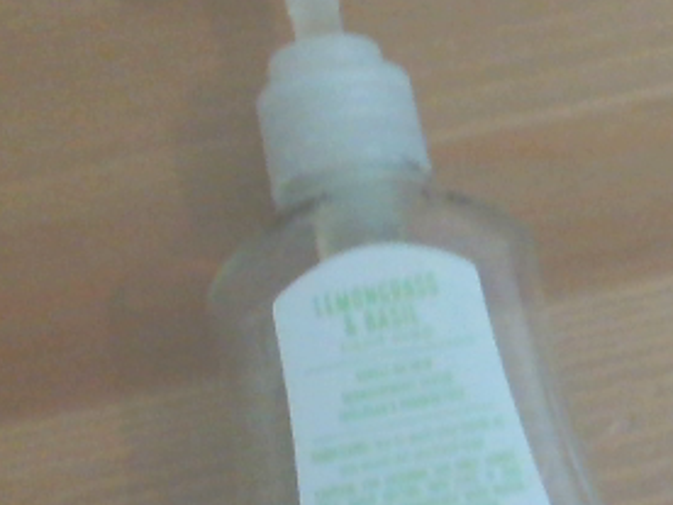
Next, the distance between point (37, 42) and point (106, 103). In cm, please. -> 1.7cm
What's the as-the-crow-flies distance from point (123, 115) to point (445, 86)? In cm, please. -> 5.9cm
whats closer to the camera point (466, 223) or point (37, 42) -> point (466, 223)
How far back from the lens is point (445, 86)? In cm, please. -> 27.9cm
how far away is point (527, 237) from the camera in this shot
In cm, please. -> 26.6cm
Estimate depth: point (106, 103). In cm, please. -> 28.2cm
